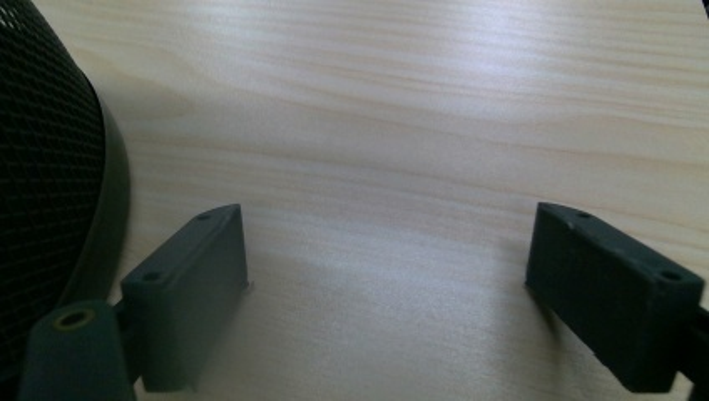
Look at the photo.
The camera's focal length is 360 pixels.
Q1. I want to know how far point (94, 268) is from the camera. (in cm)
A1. 11.7cm

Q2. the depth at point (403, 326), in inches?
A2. 4.4in

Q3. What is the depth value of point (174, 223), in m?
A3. 0.129m

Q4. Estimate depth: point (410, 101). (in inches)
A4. 5.8in

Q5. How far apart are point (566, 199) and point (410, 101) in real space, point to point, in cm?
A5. 6.9cm

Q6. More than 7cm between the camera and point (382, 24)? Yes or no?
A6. yes

